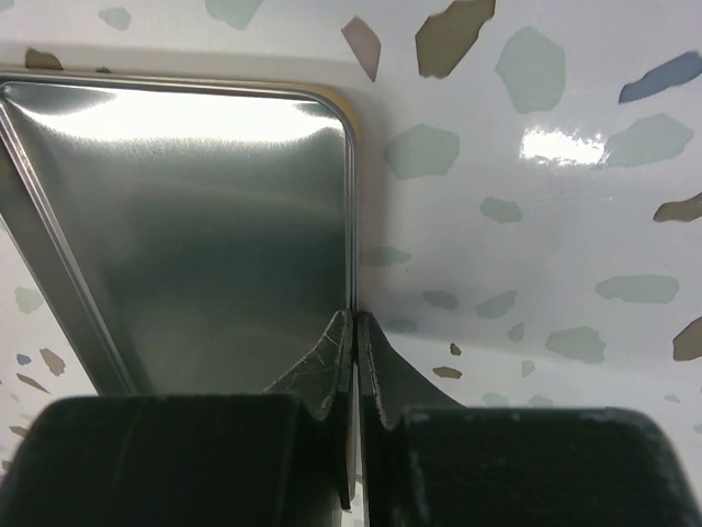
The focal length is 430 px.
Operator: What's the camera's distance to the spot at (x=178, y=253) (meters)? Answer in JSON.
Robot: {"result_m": 0.151}
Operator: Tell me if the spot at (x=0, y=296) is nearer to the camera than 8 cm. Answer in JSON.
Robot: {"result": false}
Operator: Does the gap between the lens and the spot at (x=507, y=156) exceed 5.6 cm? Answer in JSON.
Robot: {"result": true}
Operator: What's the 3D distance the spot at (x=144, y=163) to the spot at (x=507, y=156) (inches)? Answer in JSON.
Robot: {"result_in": 4.2}
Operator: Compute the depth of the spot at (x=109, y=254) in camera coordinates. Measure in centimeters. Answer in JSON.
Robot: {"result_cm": 15.8}
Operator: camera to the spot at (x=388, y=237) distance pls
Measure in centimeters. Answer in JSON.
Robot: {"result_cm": 12.9}
